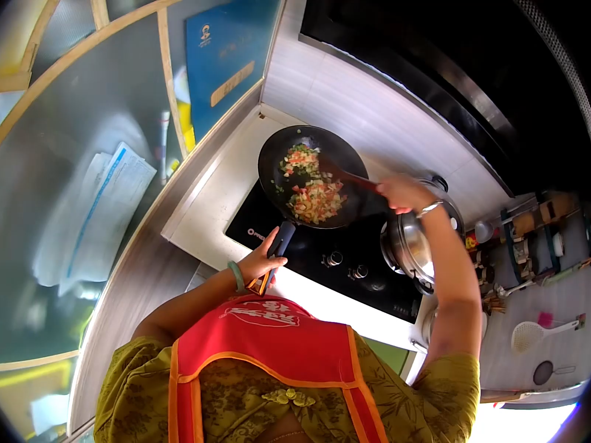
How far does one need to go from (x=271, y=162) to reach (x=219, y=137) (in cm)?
18.5

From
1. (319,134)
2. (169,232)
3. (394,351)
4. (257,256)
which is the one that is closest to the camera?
(257,256)

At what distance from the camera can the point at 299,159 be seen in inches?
27.65

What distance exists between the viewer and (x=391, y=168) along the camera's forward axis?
34.13 inches

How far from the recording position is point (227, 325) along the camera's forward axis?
0.748ft

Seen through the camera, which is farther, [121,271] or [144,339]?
[121,271]

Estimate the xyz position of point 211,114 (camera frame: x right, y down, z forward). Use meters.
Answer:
(-0.269, -0.344, 0.638)

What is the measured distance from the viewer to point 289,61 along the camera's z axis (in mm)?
601

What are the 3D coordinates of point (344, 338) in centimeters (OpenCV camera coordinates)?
(6.5, 15.3, 26.5)

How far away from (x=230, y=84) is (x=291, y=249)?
0.69 metres

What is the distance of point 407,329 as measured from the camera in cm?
72.7

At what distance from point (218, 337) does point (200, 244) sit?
47.4 cm

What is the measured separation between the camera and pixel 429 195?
1.111 ft

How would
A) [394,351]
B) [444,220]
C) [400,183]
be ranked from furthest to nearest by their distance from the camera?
1. [394,351]
2. [400,183]
3. [444,220]

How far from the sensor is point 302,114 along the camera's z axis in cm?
80.8

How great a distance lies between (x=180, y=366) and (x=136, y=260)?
0.42 metres

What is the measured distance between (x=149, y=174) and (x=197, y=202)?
11.19 inches

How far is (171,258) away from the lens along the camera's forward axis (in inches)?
28.71

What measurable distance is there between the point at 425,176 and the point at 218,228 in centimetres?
79.2

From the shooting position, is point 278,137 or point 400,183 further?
point 278,137

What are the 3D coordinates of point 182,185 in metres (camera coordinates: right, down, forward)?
(-0.305, -0.095, 0.554)

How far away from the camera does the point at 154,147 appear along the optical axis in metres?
0.37

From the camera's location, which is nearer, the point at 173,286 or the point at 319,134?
the point at 319,134
